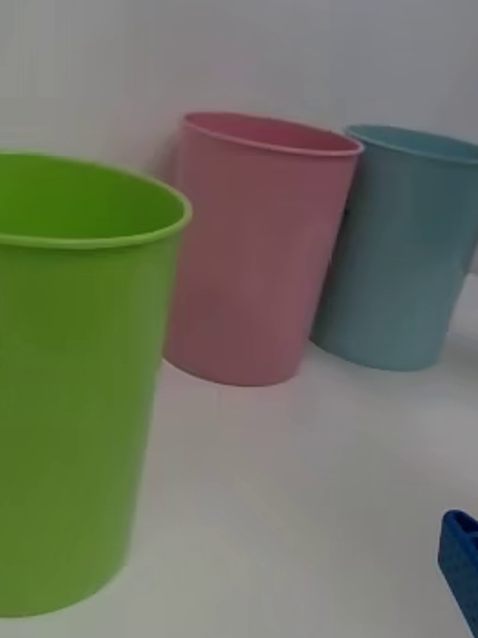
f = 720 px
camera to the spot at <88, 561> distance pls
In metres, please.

Somewhere near 0.382 m.

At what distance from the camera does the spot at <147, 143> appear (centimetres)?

I'd estimate 65.0 cm.

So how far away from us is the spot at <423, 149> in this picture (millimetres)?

It's roughly 740 mm from the lens.

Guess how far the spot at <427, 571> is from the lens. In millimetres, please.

It's roughly 460 mm from the lens.

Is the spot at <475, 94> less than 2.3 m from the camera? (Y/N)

Y

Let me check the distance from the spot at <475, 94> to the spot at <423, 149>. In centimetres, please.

Looks like 25.2 cm.

